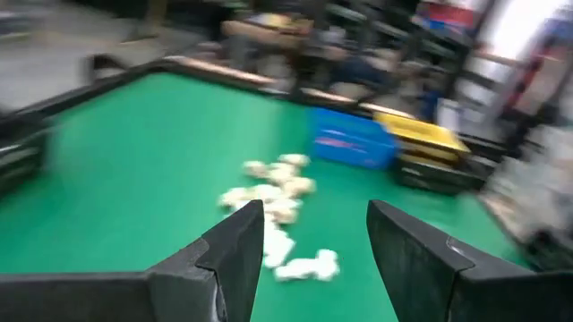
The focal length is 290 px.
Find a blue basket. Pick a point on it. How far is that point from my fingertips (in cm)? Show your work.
Where the fingertips would meet: at (315, 210), depth ≈ 11.0 cm
Blue basket: at (353, 141), depth ≈ 49.7 cm
Ahead = object depth − fingertip depth = 49.7 − 11.0 = 38.7 cm
Right of the fingertips ≈ 10.1 cm
Down from the fingertips ≈ -5.1 cm
Total distance = √(ahead² + right² + down²) = √(38.7² + 10.1² + (-5.1)²) = 40.3 cm
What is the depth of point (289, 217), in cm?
34.3
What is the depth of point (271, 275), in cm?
27.2
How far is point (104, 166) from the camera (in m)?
0.356
